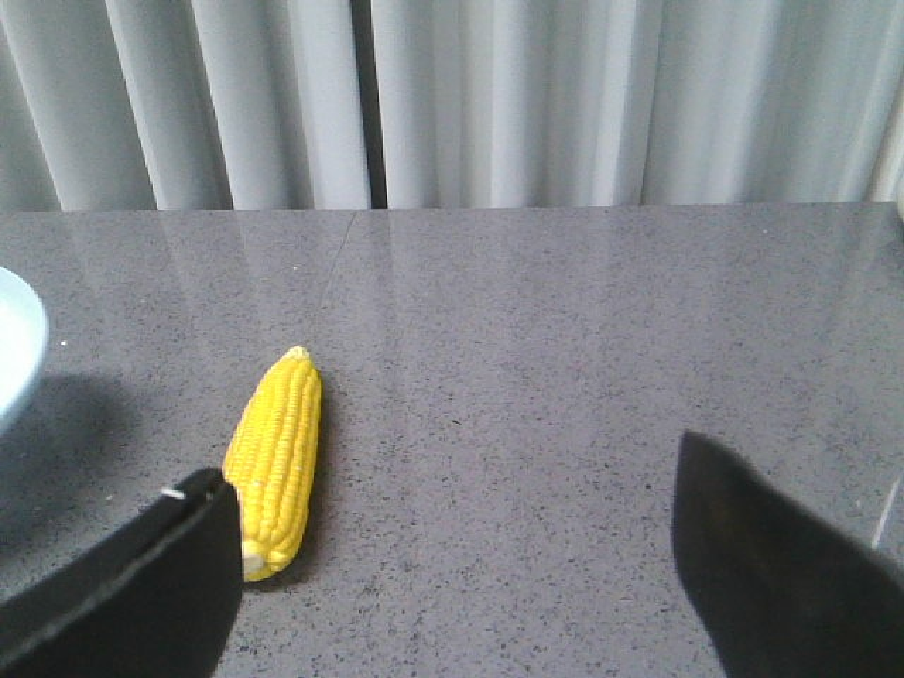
### Keeping the plate located at (23, 318) where it is, which way must the corn located at (271, 455) be moved to reach it, right or left? Answer in JSON.
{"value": "left"}

### Would moving the gripper ahead by 37 centimeters leave its fingertips short of the corn located at (271, 455)? Answer in JSON.
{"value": false}

### In the picture, does the path from the plate located at (23, 318) to the corn located at (271, 455) go down or up? Answer in JSON.
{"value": "down"}

